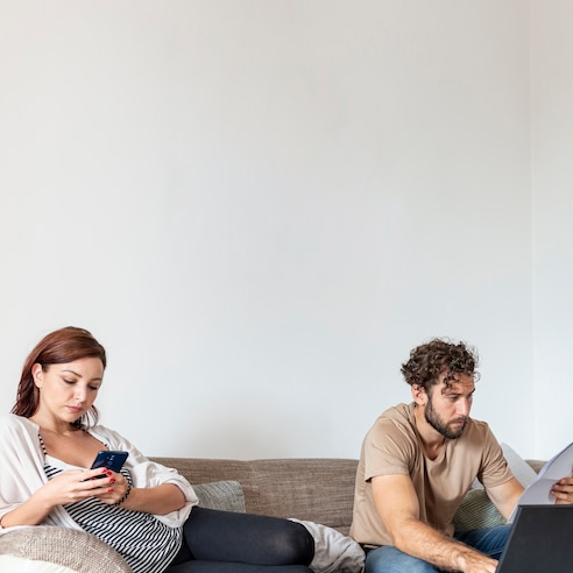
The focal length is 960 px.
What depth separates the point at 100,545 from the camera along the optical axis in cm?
223

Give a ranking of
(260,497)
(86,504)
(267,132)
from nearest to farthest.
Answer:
1. (86,504)
2. (260,497)
3. (267,132)

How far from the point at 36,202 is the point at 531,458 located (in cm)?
243

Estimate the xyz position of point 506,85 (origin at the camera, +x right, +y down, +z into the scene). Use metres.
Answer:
(1.00, -0.91, 4.36)

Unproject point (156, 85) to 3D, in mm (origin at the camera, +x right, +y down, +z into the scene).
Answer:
(-464, -719, 3467)

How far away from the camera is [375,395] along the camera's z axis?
3815 mm

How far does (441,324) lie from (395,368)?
31 cm

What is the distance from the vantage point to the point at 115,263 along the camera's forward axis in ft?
10.9

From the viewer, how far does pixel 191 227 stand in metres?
3.48

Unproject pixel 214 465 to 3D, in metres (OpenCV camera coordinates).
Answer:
(-0.23, 0.59, 3.14)

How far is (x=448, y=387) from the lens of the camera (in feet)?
9.06

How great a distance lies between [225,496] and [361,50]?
77.6 inches

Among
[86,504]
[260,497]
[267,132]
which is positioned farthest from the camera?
[267,132]

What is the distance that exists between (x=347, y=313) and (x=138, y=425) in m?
0.98

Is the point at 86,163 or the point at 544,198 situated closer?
the point at 86,163

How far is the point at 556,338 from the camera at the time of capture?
4.16 m

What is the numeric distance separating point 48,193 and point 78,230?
0.50 feet

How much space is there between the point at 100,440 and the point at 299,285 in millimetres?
1233

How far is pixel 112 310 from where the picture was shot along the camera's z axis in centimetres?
329

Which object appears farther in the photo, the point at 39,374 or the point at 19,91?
the point at 19,91

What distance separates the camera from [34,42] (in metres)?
3.26

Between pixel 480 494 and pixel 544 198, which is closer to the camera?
pixel 480 494

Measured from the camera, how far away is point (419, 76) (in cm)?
411
